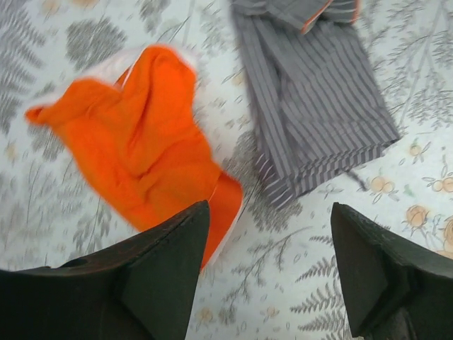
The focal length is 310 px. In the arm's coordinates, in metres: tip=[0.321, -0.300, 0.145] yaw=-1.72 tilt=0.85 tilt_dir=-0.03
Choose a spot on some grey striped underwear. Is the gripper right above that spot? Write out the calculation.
Grey striped underwear: pixel (326, 129)
Going straight down, the gripper lands at: (288, 189)
Gap right in the image ≈ 0.033 m
Gap up in the image ≈ 0.054 m
Image right, in the arm's axes = (cos(yaw), sin(yaw)) = (cos(-1.72), sin(-1.72)) = (-0.149, -0.989)
Image up, in the arm's axes = (-sin(yaw), cos(yaw)) = (0.989, -0.149)
Move = gap right * image right + gap up * image up = 0.033 * (-0.149, -0.989) + 0.054 * (0.989, -0.149) = (0.048, -0.041) m
New position = tip + move = (0.321, -0.300) + (0.048, -0.041) = (0.369, -0.341) m
Distance to move = sqrt(0.048^2 + (-0.041)^2) = 0.063 m
Lined up (within 0.02 m)? 0.063 >= 0.02, so no
